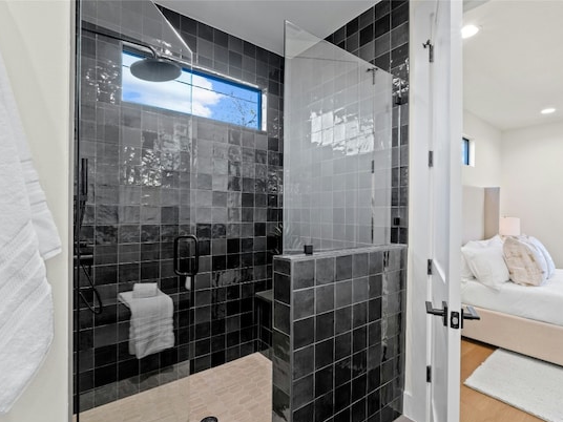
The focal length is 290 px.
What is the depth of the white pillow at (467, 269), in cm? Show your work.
Opposite edges: (462, 256), (472, 279)
Actual size ≈ 28.7 cm
Size in the image = √((472 − 462)² + (279 − 256)²) = 25 px
Distance from the camera = focal length × actual size ÷ size in the image = 290 × 28.7 ÷ 25 = 332.9 cm
